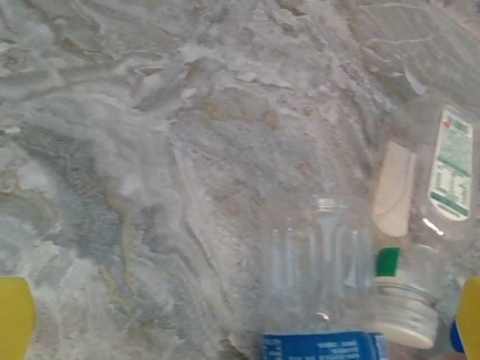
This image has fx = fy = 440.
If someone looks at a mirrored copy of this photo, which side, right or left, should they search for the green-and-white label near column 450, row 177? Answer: left
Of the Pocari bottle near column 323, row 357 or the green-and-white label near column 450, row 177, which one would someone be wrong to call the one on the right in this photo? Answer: the Pocari bottle
